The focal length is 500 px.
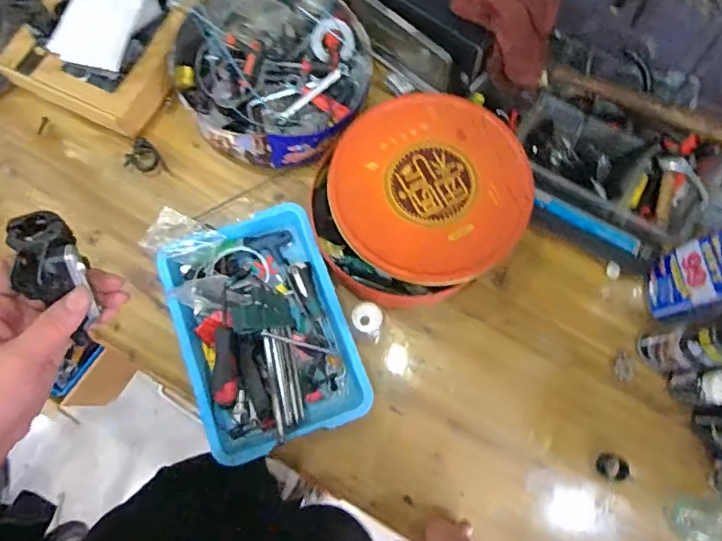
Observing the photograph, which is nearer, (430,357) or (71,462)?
(430,357)

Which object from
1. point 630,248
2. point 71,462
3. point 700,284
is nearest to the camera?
point 700,284

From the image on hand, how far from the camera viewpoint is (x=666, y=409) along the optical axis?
715 mm

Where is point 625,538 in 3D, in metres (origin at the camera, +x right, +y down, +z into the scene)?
(0.364, 0.369, 0.685)

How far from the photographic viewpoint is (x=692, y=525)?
0.675 meters

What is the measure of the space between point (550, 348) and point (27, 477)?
4.556ft

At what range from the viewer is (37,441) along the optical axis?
53.15 inches

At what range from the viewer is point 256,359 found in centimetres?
68.7

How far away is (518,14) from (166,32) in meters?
0.539

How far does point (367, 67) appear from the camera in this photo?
775 mm

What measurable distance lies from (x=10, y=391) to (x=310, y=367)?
0.414 metres

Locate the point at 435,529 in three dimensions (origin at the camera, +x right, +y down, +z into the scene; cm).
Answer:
(8.7, 30.1, 57.8)

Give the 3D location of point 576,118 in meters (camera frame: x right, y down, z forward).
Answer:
(0.326, -0.230, 0.752)

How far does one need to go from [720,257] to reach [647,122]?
22.1 cm

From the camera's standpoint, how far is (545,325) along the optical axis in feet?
2.454

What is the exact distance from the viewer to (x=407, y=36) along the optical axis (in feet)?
2.504

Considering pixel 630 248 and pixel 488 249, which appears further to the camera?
pixel 630 248

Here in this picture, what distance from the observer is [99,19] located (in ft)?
2.451

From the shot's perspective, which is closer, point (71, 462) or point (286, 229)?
point (286, 229)

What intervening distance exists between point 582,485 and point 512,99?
58.3 centimetres

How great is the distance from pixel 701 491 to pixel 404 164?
2.032ft

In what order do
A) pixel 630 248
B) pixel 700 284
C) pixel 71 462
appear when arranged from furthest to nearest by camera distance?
pixel 71 462 > pixel 630 248 > pixel 700 284

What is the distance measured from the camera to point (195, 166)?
793 mm
